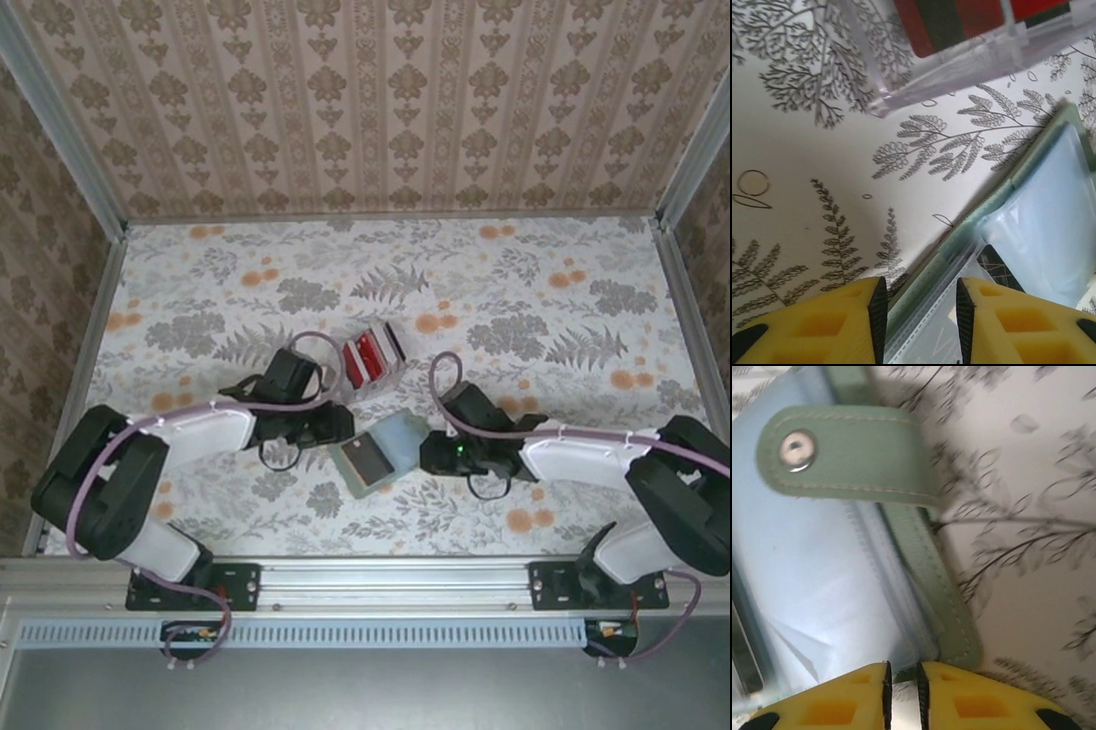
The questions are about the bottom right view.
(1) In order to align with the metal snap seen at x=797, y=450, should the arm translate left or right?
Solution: left
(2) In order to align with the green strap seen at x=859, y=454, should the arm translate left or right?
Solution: left
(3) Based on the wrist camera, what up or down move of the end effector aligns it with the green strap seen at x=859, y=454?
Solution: 62 millimetres up
